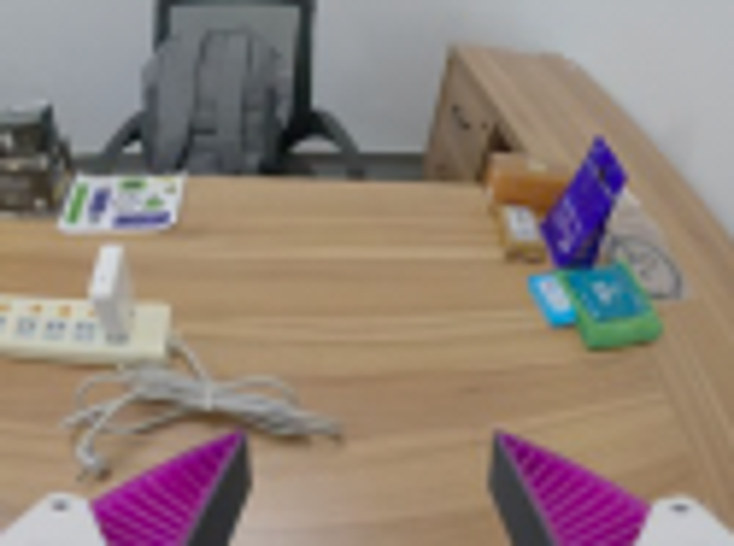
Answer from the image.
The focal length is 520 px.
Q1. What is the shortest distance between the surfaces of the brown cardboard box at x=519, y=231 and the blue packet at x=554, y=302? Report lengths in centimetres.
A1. 5

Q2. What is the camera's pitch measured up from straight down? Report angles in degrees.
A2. 45

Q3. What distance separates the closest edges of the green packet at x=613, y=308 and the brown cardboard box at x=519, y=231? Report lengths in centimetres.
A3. 5

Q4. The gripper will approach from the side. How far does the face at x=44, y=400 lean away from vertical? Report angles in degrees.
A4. 90

